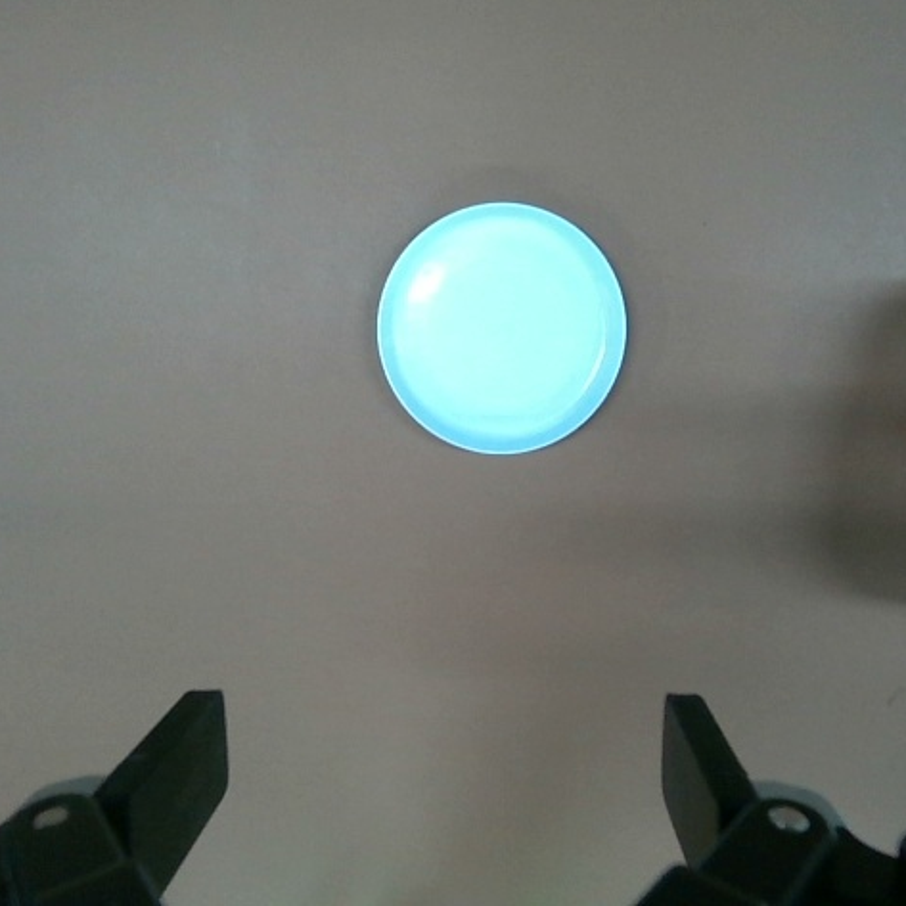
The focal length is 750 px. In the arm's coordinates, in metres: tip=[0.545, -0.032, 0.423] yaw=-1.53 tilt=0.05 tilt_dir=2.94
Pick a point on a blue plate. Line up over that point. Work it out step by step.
Blue plate: at (504, 307)
Going straight down, the gripper lands at: (485, 457)
Error right in the image ≈ 0.017 m
Error up in the image ≈ 0.115 m
Image right, in the arm's axes = (cos(yaw), sin(yaw)) = (cos(-1.53), sin(-1.53)) = (0.041, -0.999)
Image up, in the arm's axes = (-sin(yaw), cos(yaw)) = (0.999, 0.041)
Move = error right × image right + error up × image up = 0.017 × (0.041, -0.999) + 0.115 × (0.999, 0.041) = (0.116, -0.012) m
Goal = tip + move = (0.545, -0.032) + (0.116, -0.012) = (0.661, -0.044) m
Distance to move = √(0.116² + (-0.012)²) = 0.117 m
Lined up to begin with (within 0.02 m)? 0.117 ≥ 0.02, so no
